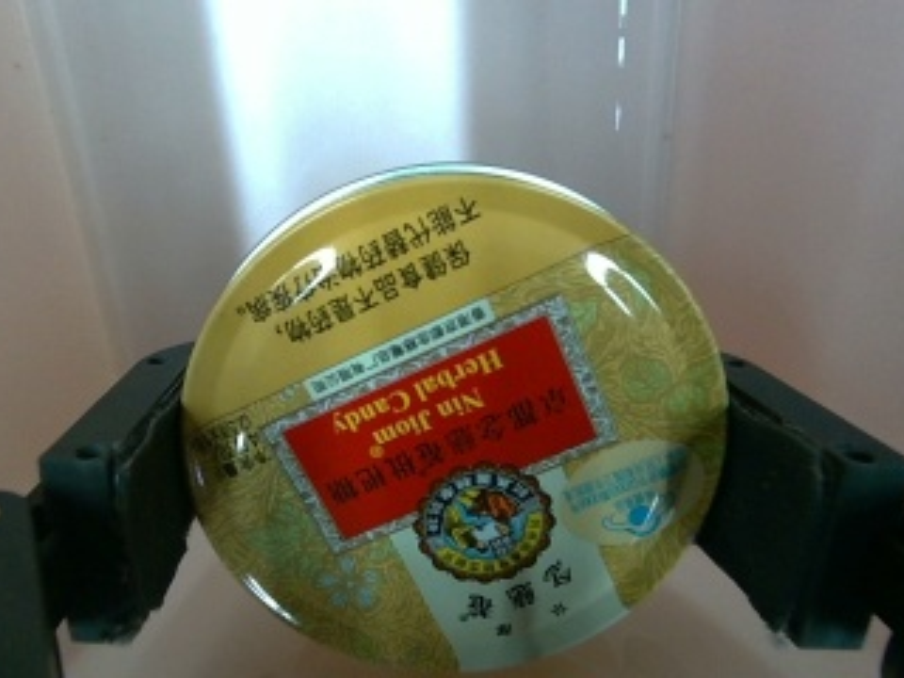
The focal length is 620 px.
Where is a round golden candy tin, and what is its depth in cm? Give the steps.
Position in the image: (453, 396)
Edges: (235, 276), (670, 566)
Apparent size = √((670 − 235)² + (566 − 276)²) = 523 px
True size ≈ 6.2 cm
Distance = focal length × true size ÷ apparent size = 620 × 6.2 ÷ 523 = 7.3 cm
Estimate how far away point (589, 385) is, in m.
0.067
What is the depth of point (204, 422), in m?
0.071
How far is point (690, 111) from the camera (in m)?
0.144
